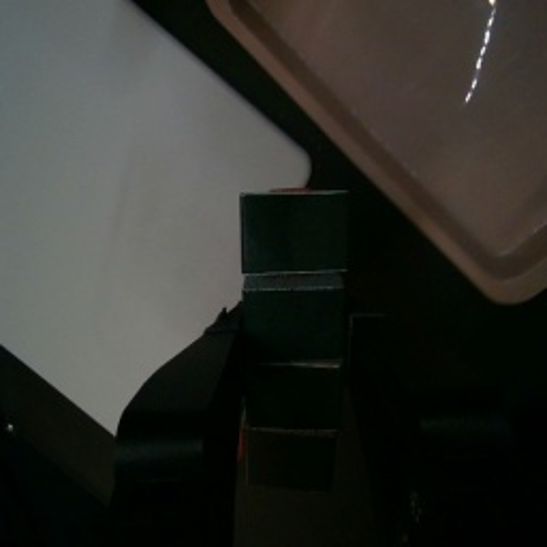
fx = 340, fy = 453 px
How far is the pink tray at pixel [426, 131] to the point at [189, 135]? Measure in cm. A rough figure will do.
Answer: 14cm
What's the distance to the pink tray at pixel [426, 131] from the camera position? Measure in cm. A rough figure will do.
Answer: 18cm
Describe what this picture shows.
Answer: A dim view of a row of small dark green box-like objects between black gripper fingers, with a pale flat surface on the left and a pinkish-brown tray at the upper right.
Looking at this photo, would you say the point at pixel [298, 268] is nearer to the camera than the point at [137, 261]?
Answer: yep
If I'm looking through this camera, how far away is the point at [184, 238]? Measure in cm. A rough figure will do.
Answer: 24cm
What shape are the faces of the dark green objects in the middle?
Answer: Roughly rectangular
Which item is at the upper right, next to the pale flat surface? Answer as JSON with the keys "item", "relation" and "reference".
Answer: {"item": "pinkish-brown tray", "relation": "next to", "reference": "pale flat surface"}
